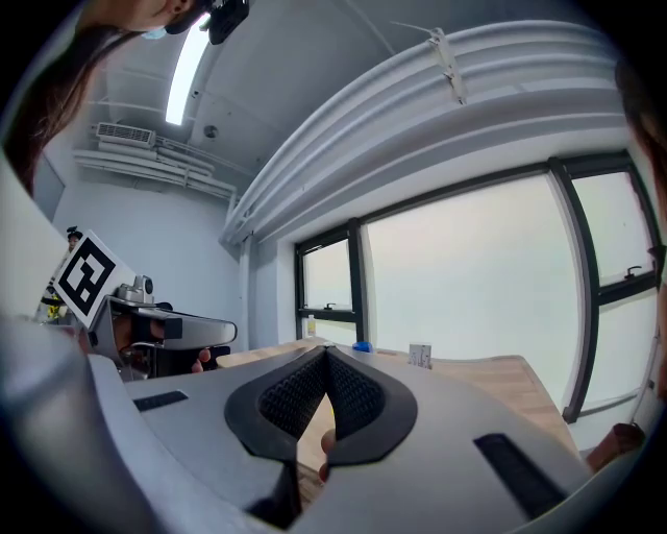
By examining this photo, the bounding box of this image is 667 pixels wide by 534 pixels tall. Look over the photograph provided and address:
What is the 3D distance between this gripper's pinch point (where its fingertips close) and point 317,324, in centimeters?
168.5

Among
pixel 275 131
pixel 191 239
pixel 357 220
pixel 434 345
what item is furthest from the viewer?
pixel 191 239

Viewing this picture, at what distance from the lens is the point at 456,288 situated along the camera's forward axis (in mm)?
878

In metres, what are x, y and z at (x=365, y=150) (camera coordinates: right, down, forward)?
(0.235, -0.790, 0.901)

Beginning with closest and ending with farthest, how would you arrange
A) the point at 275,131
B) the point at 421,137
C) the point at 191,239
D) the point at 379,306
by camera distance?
the point at 421,137, the point at 379,306, the point at 275,131, the point at 191,239

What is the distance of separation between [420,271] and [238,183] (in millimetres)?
2783

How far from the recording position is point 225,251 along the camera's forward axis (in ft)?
7.181

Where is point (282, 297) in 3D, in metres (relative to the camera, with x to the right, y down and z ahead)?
(-0.553, 0.342, 1.790)

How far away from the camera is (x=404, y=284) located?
1136 mm

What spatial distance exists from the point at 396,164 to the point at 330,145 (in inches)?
17.53

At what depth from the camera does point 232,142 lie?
1.633 m

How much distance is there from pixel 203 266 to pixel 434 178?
9.164 feet

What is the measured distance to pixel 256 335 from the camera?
207.8 cm

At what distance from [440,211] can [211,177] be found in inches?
109.20

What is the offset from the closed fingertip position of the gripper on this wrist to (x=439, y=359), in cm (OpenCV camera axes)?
(53.8, 38.9, 51.0)

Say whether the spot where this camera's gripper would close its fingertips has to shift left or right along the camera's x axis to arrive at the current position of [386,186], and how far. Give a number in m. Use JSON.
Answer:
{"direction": "right", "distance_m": 0.379}

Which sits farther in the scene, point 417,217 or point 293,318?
point 293,318

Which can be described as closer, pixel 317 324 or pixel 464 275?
pixel 464 275

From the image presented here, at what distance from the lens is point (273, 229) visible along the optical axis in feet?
6.480

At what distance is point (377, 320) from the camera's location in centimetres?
126.3

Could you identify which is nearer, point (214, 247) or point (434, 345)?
point (434, 345)

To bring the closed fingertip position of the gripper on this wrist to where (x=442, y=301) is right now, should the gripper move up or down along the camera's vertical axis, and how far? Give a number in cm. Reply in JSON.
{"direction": "down", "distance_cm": 17.5}

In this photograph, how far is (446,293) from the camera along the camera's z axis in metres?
0.922

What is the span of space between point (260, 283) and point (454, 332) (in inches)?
87.16

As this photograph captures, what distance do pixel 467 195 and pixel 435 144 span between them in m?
0.427

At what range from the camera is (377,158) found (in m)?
0.976

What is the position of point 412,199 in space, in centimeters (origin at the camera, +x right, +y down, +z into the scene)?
(62.9, -52.9, 107.5)
